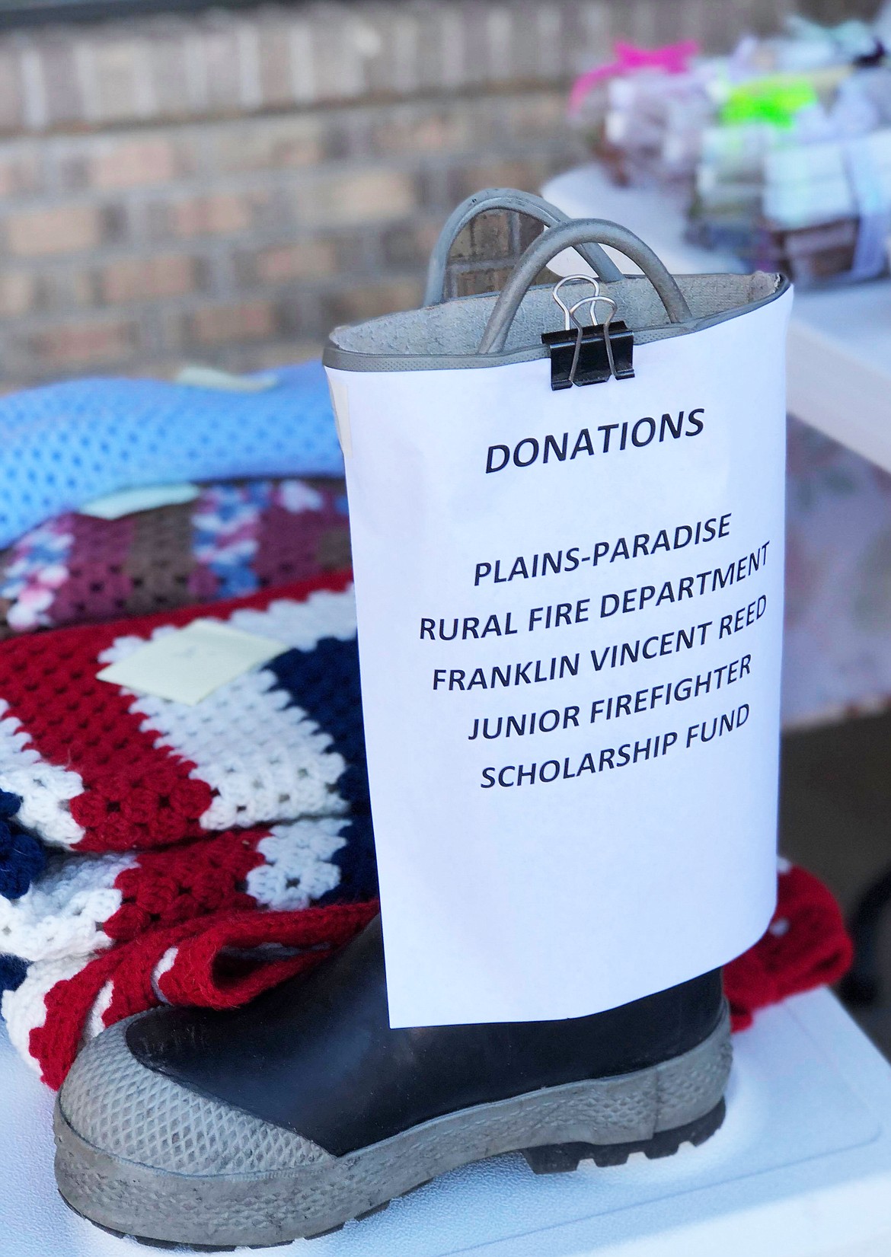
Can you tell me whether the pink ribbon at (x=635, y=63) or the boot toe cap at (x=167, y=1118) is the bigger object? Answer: the boot toe cap
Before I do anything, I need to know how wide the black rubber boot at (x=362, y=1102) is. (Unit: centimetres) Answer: 11.0 cm
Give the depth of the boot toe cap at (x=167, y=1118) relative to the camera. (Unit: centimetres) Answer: 81.7 cm
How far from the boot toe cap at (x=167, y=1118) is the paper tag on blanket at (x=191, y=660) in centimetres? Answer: 26.1 cm
